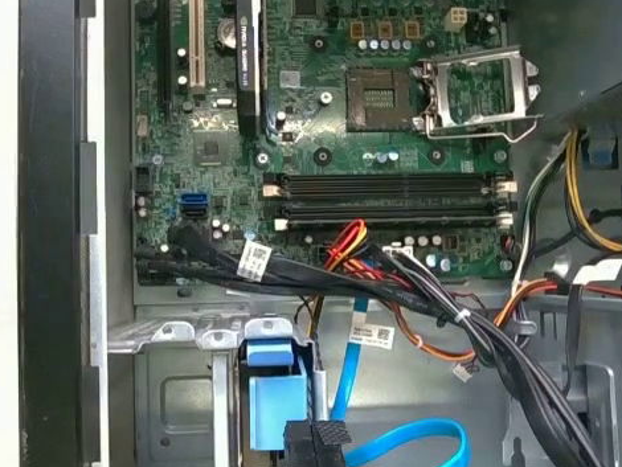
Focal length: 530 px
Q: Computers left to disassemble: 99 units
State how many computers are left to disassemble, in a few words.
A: 99 units
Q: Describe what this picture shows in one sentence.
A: The inside of an open desktop computer case is seen from above, with a green circuit board, an open processor socket, memory slots, bundled cables and a blue plastic latch.
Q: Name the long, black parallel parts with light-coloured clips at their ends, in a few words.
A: Memory (RAM) slots
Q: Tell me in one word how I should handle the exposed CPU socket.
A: Gently
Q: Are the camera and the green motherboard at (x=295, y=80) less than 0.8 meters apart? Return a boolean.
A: True
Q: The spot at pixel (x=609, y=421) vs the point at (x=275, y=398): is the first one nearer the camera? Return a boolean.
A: False
